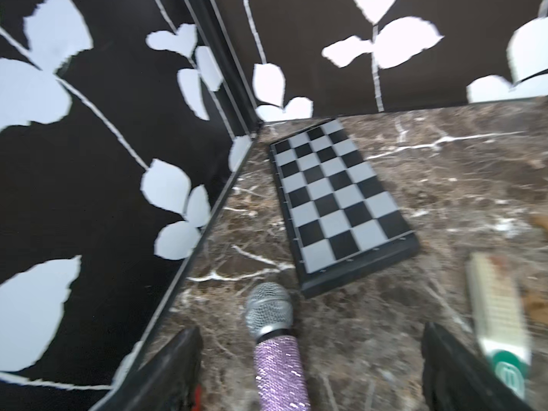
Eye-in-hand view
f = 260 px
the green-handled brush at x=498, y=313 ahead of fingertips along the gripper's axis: 9.1 centimetres
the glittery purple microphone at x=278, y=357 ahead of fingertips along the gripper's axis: 7.9 centimetres
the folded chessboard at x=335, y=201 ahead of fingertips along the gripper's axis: 23.9 centimetres
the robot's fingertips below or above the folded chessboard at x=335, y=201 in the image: below
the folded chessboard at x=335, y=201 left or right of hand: right
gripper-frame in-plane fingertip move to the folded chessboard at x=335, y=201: right by 3.8 centimetres, down by 8.1 centimetres
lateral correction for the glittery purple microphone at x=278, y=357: left
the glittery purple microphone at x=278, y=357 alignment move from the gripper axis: left by 2.6 centimetres, down by 13.9 centimetres
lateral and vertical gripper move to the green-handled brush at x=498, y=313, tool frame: right by 16.4 centimetres, down by 10.1 centimetres
